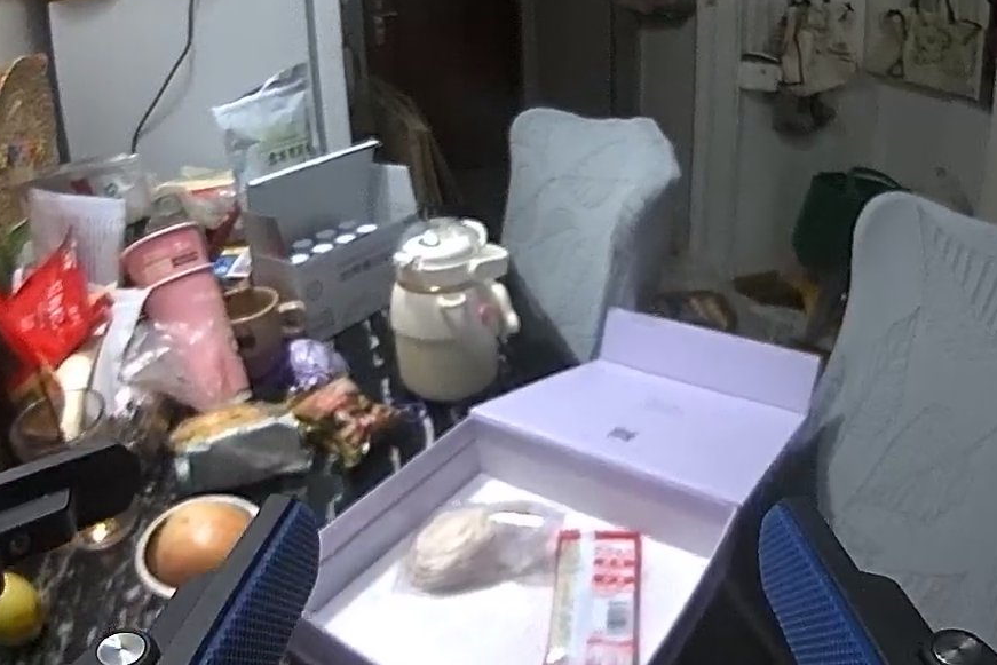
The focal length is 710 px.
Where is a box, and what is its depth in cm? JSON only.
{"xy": [340, 286], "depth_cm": 77.5}
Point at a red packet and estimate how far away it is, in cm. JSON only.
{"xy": [595, 565], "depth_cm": 45.2}
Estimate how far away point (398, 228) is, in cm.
83.4
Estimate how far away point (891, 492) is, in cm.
56.2
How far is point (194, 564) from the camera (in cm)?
37.5
